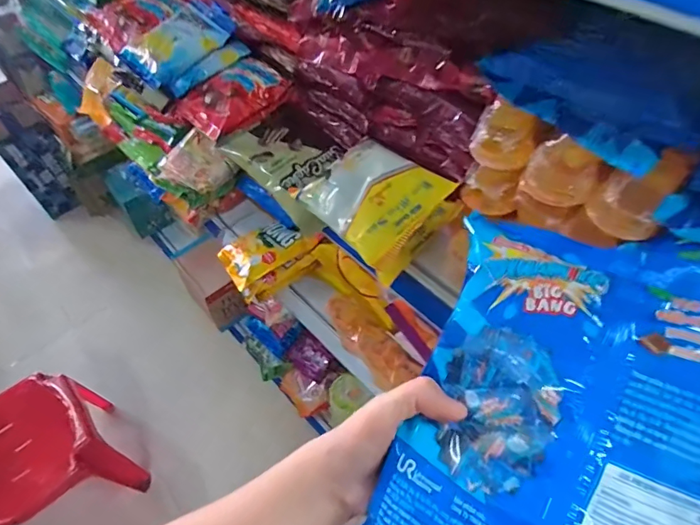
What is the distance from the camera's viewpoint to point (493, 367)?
0.244m

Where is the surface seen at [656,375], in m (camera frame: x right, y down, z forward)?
(0.143, 0.053, 0.218)

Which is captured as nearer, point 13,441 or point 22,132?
point 13,441

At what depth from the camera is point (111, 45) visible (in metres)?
0.726

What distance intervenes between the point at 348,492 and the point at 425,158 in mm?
382

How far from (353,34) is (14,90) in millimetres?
1601

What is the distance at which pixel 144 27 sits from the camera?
2.404 feet

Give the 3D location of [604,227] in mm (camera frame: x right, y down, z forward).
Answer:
(222, -31, 406)

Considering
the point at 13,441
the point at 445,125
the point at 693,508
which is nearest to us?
the point at 693,508

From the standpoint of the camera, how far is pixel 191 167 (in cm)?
100.0

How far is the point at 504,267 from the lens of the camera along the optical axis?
0.814 ft

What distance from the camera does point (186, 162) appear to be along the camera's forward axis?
99.1 cm

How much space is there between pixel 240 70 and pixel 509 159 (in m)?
0.440

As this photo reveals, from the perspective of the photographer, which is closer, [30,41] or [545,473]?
[545,473]

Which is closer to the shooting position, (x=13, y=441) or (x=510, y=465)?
(x=510, y=465)

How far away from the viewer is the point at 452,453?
0.250 m

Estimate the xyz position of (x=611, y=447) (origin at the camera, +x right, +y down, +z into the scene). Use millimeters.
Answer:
(122, 86, 217)

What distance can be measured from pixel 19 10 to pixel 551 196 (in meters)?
1.855

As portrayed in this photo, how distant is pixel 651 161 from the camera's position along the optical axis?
360 mm

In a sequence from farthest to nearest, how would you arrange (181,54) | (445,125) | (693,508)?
(181,54), (445,125), (693,508)

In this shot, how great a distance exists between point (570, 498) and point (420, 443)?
7.6 cm

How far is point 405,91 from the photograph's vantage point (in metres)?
0.530

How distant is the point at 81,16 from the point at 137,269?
1307 mm
